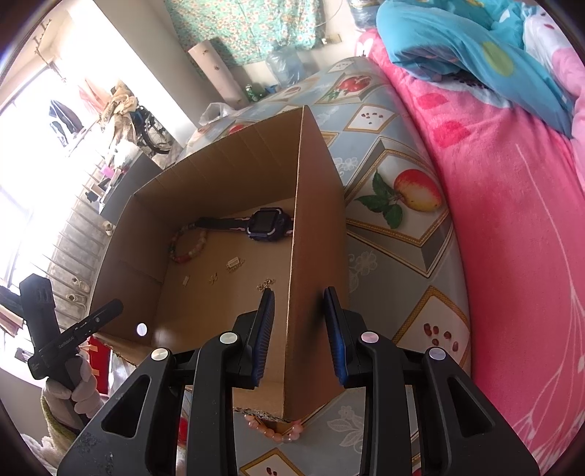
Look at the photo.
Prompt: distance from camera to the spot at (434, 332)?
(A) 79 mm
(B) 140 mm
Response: B

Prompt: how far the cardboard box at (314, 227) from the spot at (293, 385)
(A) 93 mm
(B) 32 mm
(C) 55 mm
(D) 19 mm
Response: A

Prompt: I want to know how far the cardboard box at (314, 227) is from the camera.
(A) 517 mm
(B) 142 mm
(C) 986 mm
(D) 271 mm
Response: B

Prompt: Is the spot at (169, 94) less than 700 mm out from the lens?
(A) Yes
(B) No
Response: B

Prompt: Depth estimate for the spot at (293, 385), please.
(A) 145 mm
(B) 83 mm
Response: B

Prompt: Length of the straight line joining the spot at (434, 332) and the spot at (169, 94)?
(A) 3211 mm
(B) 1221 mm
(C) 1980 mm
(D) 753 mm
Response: C

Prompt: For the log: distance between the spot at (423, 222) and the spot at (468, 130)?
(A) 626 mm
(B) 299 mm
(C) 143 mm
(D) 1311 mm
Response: C

